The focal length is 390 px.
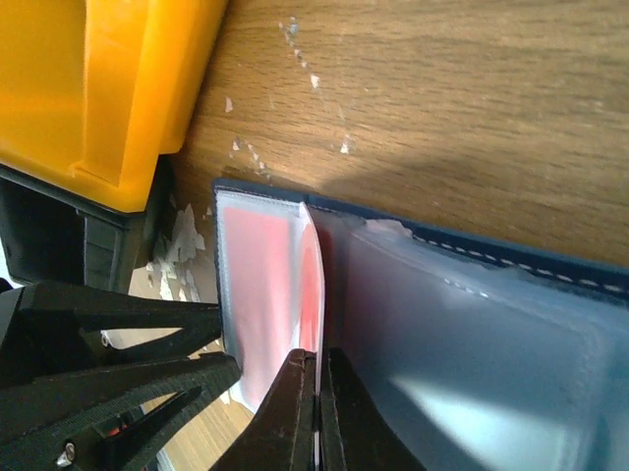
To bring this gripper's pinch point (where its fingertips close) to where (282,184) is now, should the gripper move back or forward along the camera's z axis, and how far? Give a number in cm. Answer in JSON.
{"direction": "forward", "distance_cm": 3.3}

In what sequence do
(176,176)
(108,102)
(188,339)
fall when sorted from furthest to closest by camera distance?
1. (176,176)
2. (188,339)
3. (108,102)

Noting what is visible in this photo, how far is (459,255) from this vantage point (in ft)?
0.253

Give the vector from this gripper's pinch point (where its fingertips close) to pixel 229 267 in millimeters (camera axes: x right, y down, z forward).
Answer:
(-32, -22, 44)

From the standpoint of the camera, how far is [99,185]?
154 millimetres

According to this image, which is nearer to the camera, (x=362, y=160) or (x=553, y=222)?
(x=553, y=222)

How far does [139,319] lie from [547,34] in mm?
164

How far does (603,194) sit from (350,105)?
0.195 ft

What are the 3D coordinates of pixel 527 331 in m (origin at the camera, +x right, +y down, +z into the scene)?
(0.035, 0.016, 0.064)

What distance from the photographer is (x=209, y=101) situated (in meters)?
0.157

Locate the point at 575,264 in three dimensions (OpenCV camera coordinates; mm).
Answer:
(44, 5, 64)

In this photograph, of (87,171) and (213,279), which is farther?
(213,279)

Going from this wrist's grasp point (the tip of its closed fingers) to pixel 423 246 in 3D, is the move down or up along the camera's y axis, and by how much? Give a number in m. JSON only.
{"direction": "up", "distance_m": 0.031}

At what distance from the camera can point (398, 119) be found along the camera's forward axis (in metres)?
0.088

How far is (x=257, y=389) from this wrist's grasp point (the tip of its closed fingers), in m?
0.069

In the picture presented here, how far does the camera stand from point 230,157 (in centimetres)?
15.3

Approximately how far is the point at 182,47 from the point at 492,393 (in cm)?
12.1

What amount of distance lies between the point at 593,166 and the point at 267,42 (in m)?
0.098

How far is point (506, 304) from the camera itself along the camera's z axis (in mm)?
66

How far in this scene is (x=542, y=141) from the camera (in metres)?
0.066

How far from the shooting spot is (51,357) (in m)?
0.158

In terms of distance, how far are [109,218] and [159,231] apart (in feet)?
0.234

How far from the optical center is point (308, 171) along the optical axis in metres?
0.116

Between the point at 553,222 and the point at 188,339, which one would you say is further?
the point at 188,339

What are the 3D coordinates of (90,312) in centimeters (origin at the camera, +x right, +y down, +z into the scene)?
(-9.2, 3.1, 15.6)

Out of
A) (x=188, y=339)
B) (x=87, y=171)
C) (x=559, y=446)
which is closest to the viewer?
(x=559, y=446)

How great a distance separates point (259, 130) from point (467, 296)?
91mm
